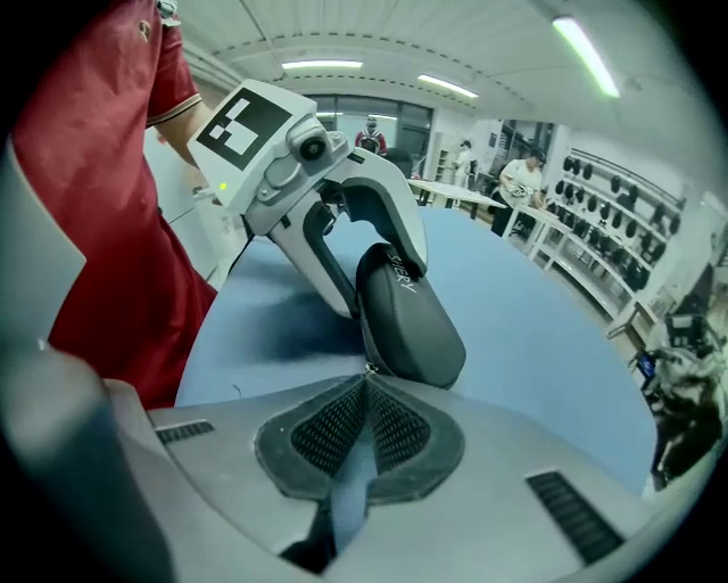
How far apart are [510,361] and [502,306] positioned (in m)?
0.095

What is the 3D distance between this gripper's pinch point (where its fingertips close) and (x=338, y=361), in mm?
52

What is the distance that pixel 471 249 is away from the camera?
0.348m

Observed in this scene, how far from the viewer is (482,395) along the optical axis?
0.134m

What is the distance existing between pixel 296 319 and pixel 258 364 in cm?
6.3

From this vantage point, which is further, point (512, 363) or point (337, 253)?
point (337, 253)

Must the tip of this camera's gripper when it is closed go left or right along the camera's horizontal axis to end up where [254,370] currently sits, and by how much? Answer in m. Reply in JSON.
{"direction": "left", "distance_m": 0.098}

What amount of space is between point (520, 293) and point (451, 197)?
4.166ft

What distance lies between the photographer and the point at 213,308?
18.0 centimetres

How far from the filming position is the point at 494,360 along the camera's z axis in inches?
6.12

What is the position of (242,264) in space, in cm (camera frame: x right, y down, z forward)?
(-20.8, -4.2, 24.9)

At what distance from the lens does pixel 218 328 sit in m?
0.160

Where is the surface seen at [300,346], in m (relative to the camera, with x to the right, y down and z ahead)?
(-0.066, 0.056, 0.159)

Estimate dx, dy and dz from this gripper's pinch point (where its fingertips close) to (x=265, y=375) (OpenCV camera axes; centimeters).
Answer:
(-8.5, 2.4, 2.6)

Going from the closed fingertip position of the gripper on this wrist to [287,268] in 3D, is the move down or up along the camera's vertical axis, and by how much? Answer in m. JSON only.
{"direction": "up", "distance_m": 0.087}

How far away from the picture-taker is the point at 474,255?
0.330m

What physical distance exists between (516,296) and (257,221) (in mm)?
374

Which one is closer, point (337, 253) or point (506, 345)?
point (506, 345)

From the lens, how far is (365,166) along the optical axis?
5.04 inches

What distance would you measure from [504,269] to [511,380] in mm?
254

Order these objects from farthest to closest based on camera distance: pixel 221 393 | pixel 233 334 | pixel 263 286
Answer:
pixel 263 286
pixel 233 334
pixel 221 393

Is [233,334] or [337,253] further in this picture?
[337,253]

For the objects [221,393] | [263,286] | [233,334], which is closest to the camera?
[221,393]

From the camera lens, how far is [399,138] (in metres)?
3.909

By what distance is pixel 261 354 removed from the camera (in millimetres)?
146

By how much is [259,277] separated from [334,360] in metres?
0.174

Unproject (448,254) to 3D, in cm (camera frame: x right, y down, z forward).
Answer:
(16.3, -7.1, 32.1)
